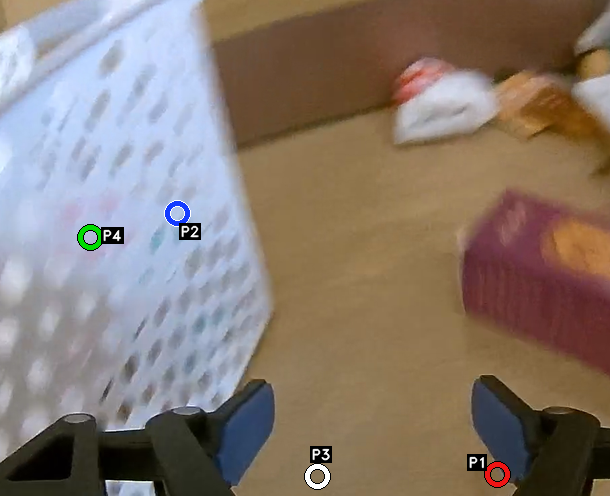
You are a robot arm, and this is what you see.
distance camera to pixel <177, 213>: 16.4 centimeters.
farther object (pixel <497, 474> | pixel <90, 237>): Pixel <497, 474>.
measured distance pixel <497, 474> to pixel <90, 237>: 16.3 centimeters.
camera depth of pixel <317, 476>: 18.9 centimeters.
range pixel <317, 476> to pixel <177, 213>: 11.6 centimeters.
